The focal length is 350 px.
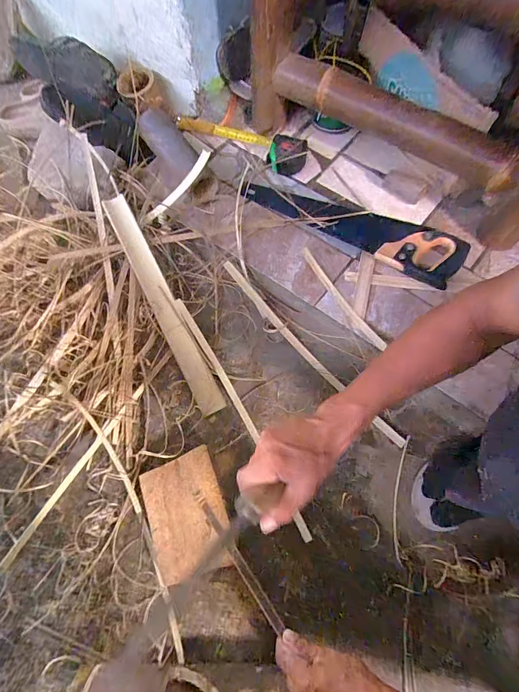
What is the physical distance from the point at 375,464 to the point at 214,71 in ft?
2.756

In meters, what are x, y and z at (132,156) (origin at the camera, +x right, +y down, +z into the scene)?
(-0.275, -0.409, 0.749)

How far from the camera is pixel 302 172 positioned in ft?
2.415

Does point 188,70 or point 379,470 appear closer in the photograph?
point 379,470

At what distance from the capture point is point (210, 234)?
69.9 centimetres

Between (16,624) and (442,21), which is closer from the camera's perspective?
(16,624)

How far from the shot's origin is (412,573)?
51.7cm

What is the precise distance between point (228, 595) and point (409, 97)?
913 millimetres

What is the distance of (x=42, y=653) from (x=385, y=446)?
1.918 ft

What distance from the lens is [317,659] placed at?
415 mm

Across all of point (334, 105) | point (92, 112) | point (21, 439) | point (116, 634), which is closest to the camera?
point (116, 634)

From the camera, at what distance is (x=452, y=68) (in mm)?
728

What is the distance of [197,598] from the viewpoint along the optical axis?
0.515 meters

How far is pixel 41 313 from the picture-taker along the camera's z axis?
0.649 meters

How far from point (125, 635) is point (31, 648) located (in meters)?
0.131

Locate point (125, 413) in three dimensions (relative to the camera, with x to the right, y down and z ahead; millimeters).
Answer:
(-227, 115, 587)

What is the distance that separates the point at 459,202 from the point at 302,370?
455 mm

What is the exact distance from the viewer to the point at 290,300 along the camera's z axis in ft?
2.194

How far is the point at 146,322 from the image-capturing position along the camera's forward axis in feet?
2.056

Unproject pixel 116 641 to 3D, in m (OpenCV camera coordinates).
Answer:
(-0.202, 0.418, 0.490)

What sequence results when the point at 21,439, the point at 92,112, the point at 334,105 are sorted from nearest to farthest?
the point at 21,439 → the point at 334,105 → the point at 92,112

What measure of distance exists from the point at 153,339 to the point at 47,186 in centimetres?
41.1

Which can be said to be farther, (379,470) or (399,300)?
(399,300)
